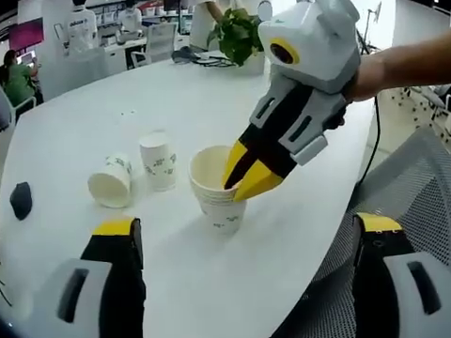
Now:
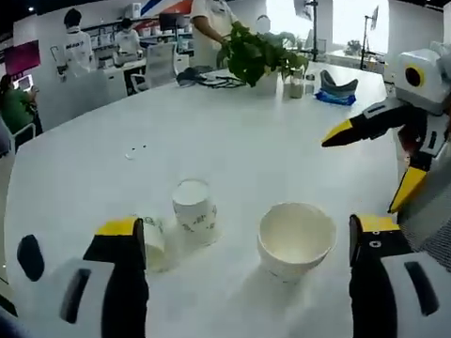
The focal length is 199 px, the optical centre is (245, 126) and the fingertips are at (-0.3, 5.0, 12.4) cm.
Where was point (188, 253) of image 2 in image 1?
[148, 194]
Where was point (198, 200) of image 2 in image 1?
[158, 144]
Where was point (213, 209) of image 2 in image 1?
[172, 157]
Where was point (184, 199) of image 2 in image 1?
[148, 143]
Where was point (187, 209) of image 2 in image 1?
[149, 152]
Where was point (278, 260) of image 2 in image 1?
[201, 188]
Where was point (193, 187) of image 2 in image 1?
[158, 135]
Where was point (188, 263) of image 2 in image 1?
[147, 202]
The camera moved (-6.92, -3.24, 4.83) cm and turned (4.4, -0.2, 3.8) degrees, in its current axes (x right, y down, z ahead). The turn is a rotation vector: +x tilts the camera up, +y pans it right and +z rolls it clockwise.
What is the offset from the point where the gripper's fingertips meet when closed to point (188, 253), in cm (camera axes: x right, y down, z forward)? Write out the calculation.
Match in image 1: (148, 194)
Lens distortion: too large to triangulate
Depth ≈ 23.2 cm
Right of the camera ≈ -8.1 cm
Down from the camera ≈ 17.9 cm
From the fingertips = (right, down, depth) - fingertips = (-8.1, 17.9, 23.2) - (-0.3, 5.0, 12.4) = (-7.8, 12.9, 10.8) cm
Between the fingers? no
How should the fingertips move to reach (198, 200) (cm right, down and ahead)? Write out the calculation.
Match in image 1: (158, 144)
Lens distortion: too large to triangulate
Depth ≈ 22.5 cm
Right of the camera ≈ -5.7 cm
Down from the camera ≈ 9.0 cm
From the fingertips = (right, down, depth) - fingertips = (-5.7, 9.0, 22.5) - (-0.3, 5.0, 12.4) = (-5.4, 4.0, 10.1) cm
Between the fingers? no
